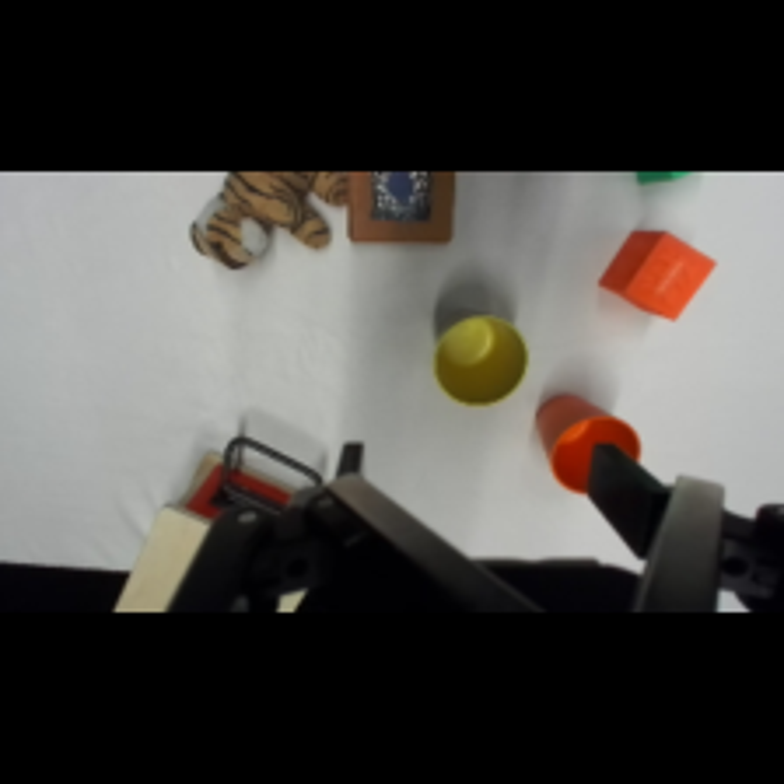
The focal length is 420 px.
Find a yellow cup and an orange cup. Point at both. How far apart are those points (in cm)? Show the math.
Yellow cup: pixel (481, 362), depth ≈ 42.8 cm
Orange cup: pixel (568, 428), depth ≈ 38.1 cm
Gap in the image plane ≈ 9.4 cm
Depth gap = 42.8 - 38.1 = 4.7 cm
Total distance = √(gap in the image plane² + depth gap²) = √(9.4² + 4.7²) = 10.5 cm
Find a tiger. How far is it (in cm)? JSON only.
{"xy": [232, 229], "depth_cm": 35.0}
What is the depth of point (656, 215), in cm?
39.0
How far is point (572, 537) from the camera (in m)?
0.512
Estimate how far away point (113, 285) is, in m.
0.413
